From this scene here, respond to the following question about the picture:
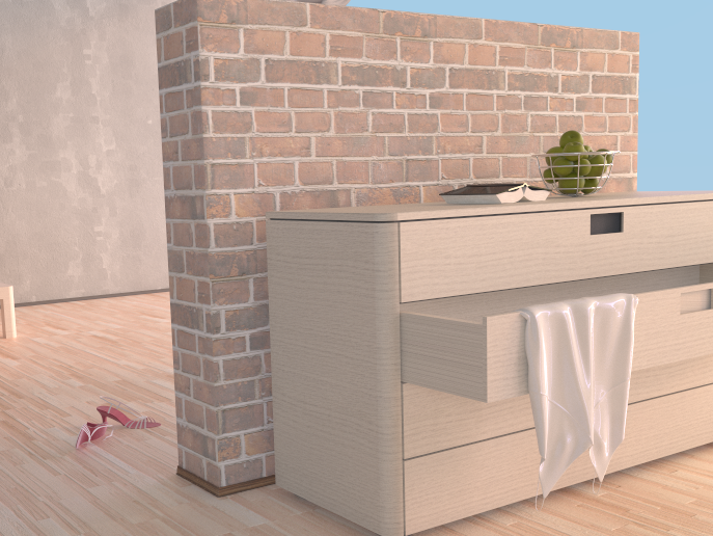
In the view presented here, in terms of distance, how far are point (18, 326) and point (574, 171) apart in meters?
3.17

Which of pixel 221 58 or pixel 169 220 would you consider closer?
pixel 221 58

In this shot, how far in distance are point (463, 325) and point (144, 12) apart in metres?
4.68

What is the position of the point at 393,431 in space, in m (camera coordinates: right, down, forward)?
(0.07, 0.30, 1.66)

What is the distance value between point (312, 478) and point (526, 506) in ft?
1.44

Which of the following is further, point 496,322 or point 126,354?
point 126,354

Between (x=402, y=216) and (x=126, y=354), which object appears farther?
(x=126, y=354)

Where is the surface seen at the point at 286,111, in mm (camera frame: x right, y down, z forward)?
(-152, -339, 2013)

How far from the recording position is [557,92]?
2.52m

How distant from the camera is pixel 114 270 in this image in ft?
18.4

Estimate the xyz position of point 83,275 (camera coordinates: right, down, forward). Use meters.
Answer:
(-1.66, 0.05, 5.49)

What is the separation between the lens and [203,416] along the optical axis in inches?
78.5

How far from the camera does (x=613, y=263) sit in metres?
1.99

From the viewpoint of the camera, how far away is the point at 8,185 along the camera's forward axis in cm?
519

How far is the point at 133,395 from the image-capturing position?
294 cm

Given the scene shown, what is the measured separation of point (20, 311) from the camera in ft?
16.6

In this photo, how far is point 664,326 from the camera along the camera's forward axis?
176cm

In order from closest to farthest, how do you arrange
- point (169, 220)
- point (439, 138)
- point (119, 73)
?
point (169, 220) → point (439, 138) → point (119, 73)

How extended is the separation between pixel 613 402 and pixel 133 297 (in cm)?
429

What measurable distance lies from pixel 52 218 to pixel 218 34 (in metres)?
3.78

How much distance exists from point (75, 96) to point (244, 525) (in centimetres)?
418

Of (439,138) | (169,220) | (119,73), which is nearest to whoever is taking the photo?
(169,220)

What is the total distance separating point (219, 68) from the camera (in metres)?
1.91
